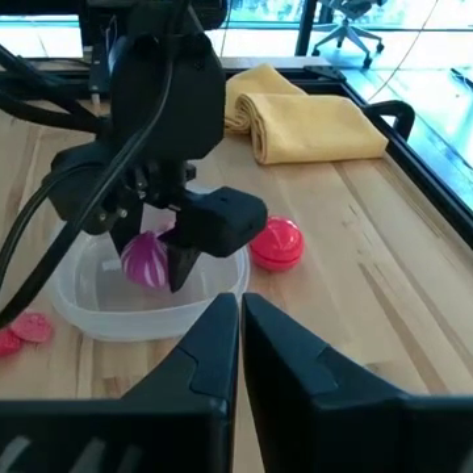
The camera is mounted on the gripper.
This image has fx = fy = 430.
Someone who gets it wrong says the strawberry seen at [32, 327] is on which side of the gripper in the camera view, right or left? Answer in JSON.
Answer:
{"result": "right"}
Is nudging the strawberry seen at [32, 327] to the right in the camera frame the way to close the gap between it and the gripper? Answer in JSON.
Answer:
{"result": "yes"}
